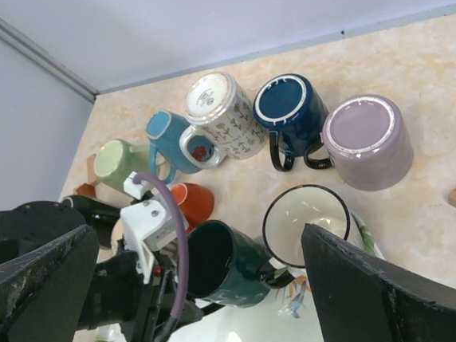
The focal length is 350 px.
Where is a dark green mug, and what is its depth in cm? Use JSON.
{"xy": [229, 288], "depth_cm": 35.9}
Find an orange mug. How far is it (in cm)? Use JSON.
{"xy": [194, 199], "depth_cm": 52.3}
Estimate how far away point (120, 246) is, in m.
0.354
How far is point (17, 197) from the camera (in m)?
0.783
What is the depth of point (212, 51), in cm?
68.0
